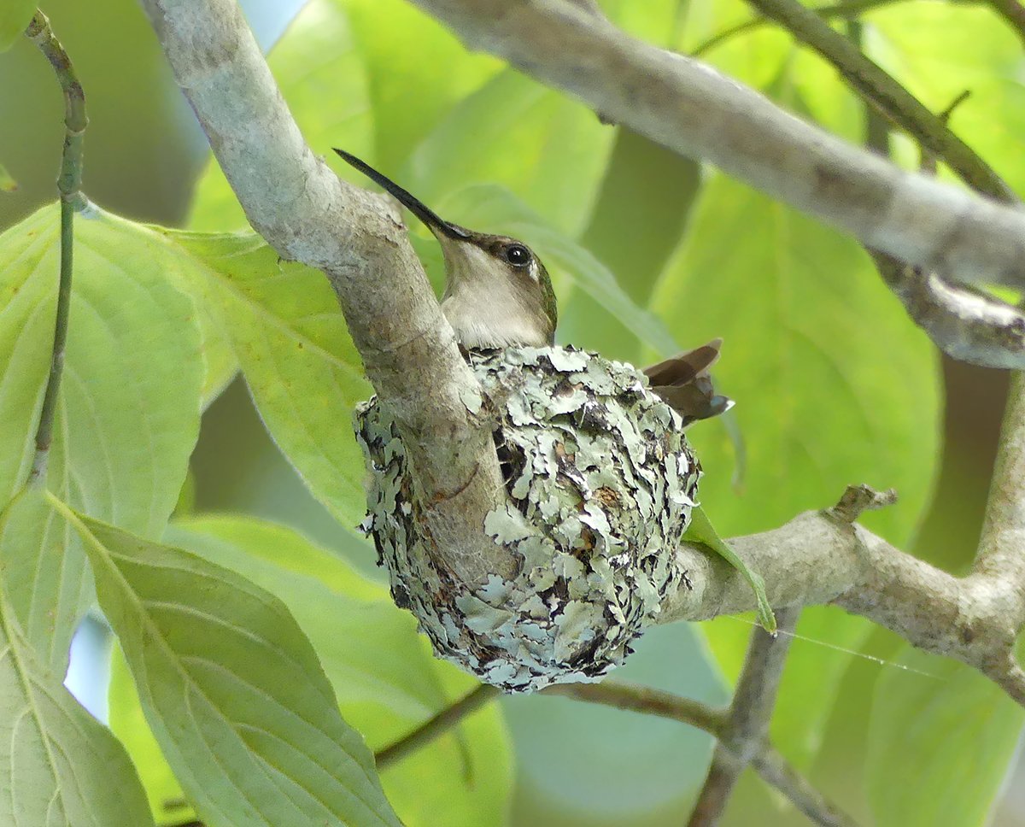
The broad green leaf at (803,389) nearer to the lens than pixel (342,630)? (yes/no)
No.
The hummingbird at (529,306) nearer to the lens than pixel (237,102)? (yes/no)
No.
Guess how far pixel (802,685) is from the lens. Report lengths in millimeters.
The camera is 191 millimeters from pixel (802,685).
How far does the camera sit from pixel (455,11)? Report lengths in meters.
Estimated at 0.075 meters.
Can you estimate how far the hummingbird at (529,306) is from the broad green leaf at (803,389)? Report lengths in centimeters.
4.5 centimeters or so.
